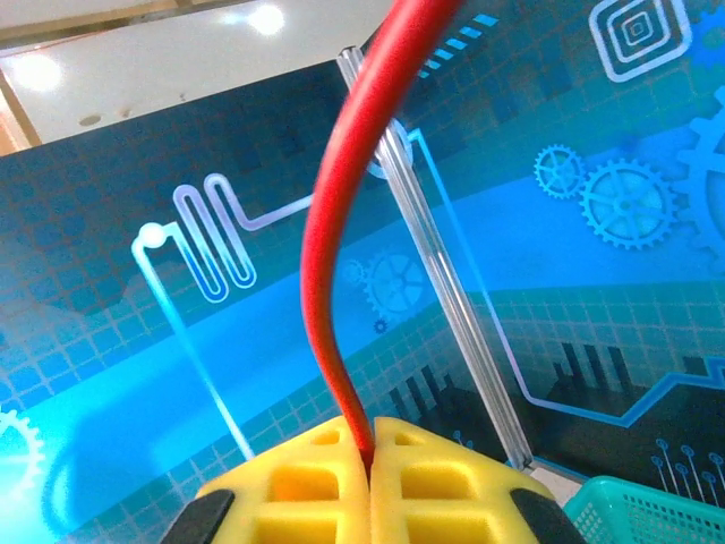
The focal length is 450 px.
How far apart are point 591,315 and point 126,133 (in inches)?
31.04

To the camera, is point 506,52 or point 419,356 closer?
point 506,52

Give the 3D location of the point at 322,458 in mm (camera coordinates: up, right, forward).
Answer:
(-30, -7, 73)

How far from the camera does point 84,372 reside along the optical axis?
2.153 ft

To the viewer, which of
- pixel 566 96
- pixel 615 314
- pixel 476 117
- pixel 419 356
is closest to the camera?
pixel 566 96

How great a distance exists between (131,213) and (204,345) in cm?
23.9

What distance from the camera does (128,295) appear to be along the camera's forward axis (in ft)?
2.252

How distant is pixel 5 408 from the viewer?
61.4 centimetres

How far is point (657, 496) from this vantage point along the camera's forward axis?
630 mm

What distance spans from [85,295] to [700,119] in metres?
0.825

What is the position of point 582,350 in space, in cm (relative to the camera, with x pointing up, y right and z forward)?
(-12.4, 36.7, 74.0)

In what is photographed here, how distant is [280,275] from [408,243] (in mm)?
277

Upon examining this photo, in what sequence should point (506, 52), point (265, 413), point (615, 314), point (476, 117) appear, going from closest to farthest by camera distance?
1. point (506, 52)
2. point (615, 314)
3. point (476, 117)
4. point (265, 413)

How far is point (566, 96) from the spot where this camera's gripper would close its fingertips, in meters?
0.611

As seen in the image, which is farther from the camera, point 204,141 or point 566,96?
point 204,141

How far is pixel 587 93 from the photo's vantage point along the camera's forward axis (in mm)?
551

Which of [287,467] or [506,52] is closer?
[287,467]

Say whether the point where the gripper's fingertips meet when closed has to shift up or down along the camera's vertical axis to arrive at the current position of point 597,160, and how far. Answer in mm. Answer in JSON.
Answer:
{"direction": "up", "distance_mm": 187}

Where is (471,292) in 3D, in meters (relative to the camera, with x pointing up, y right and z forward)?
(-0.034, 0.222, 0.914)

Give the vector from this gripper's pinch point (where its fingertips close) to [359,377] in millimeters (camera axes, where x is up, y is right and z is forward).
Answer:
(-160, -10, 760)

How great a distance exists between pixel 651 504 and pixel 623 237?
394 millimetres

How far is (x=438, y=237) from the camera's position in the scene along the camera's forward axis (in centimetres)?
91.0

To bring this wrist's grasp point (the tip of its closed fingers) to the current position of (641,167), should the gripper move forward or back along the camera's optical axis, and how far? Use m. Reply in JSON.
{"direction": "forward", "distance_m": 0.444}

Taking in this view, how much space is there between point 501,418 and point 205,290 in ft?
2.232

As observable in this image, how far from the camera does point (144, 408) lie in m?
0.689

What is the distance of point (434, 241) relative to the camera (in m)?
0.909

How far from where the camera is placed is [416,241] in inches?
36.13
